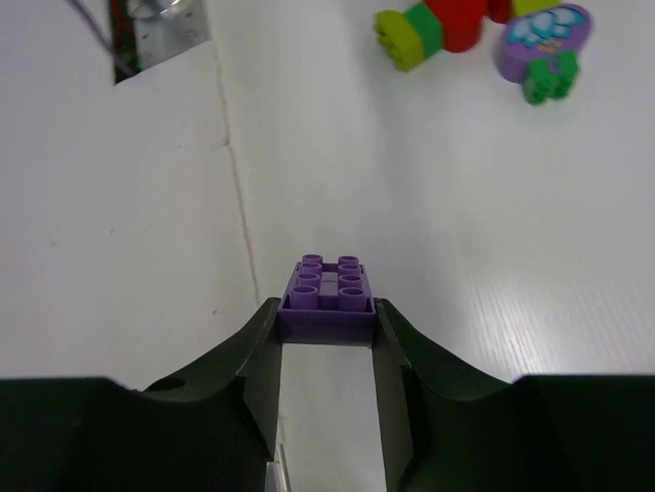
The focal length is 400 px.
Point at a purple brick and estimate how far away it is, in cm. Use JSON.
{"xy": [325, 308], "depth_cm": 13.9}
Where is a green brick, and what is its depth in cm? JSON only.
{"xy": [420, 15], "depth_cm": 33.2}
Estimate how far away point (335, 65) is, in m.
0.384
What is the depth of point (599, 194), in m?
0.298
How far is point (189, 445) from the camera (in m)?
0.051
